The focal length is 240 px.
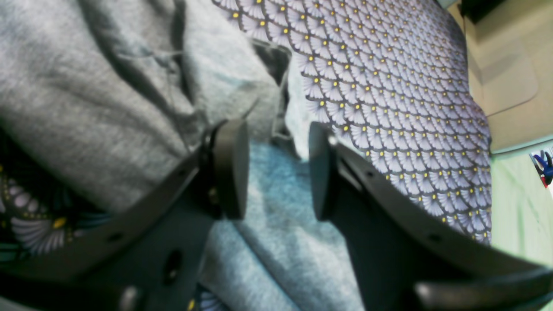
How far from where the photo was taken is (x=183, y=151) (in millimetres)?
128

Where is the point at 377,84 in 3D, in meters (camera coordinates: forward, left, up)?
(0.311, -0.132, 0.095)

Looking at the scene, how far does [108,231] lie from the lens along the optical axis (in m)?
0.058

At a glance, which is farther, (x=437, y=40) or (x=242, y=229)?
(x=437, y=40)

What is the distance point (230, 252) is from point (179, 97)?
0.299 feet

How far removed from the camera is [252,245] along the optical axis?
0.442 feet

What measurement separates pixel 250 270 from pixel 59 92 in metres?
0.131

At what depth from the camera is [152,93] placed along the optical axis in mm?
131

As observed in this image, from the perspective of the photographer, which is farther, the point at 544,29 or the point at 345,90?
the point at 544,29

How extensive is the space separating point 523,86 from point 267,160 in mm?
618

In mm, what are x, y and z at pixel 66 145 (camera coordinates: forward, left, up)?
(108, 98, 5)

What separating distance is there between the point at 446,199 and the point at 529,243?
1.003ft

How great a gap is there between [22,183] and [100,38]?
3.34 inches

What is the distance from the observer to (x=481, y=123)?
0.433 metres

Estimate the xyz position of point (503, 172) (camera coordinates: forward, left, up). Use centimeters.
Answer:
(46.4, -44.8, -3.2)

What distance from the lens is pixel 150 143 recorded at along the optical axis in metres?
0.123

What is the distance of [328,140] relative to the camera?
9.1cm

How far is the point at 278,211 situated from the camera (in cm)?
14.6

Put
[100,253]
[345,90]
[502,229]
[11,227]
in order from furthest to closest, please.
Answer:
[502,229] > [345,90] > [11,227] > [100,253]

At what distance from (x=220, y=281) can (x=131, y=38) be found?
0.144 metres

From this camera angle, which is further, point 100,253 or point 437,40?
point 437,40

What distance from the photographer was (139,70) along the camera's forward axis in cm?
13.1

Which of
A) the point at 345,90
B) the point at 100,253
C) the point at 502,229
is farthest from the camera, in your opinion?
the point at 502,229
